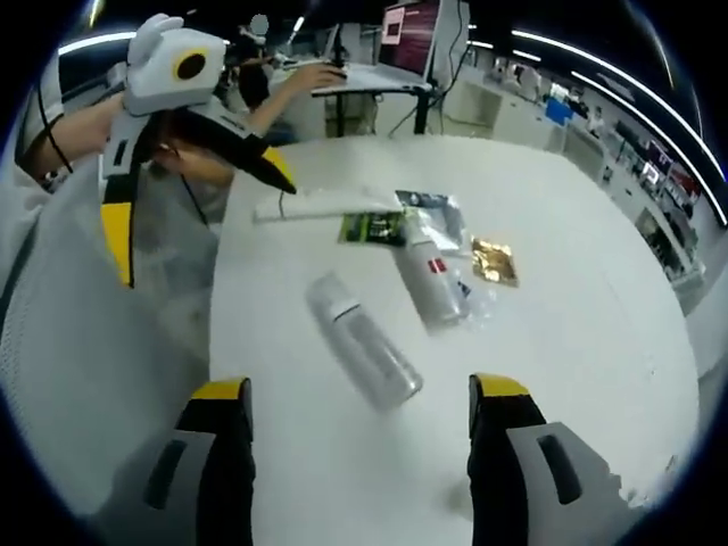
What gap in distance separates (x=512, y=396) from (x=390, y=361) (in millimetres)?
101

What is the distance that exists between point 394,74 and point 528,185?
43.4cm

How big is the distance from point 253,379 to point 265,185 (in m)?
0.30

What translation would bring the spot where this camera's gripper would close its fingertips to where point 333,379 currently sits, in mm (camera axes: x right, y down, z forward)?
(-32, 31, 57)

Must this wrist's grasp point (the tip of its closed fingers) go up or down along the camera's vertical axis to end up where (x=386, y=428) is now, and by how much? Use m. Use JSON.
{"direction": "down", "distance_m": 0.065}

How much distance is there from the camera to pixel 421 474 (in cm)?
13.5

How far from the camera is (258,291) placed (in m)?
0.23

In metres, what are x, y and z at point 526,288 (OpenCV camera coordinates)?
(0.203, 0.017, 0.244)

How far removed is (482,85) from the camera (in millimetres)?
2109

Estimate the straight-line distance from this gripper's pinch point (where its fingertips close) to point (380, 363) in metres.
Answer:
0.04

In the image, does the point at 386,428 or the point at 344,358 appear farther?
the point at 344,358

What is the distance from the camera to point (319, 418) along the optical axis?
16.5cm

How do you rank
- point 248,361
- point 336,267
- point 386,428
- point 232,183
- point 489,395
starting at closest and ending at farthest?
point 489,395 → point 386,428 → point 248,361 → point 336,267 → point 232,183

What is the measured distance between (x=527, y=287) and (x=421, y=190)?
213mm

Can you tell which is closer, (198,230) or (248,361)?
(248,361)

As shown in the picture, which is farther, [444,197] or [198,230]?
[444,197]

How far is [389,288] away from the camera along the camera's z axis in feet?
0.79

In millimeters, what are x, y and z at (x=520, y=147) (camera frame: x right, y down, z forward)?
(528, -417, 582)

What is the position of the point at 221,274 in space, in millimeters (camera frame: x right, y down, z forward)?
(-158, 1, 245)

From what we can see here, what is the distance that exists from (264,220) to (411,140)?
38.7 cm

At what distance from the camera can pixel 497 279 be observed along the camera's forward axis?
24.9 centimetres

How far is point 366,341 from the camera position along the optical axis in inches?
6.92

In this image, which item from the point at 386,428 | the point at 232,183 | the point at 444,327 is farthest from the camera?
the point at 232,183

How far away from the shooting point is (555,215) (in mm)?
349

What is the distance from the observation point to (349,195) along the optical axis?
30.5 centimetres

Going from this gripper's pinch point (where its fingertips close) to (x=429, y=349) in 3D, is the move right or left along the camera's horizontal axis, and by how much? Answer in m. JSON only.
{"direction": "right", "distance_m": 0.051}
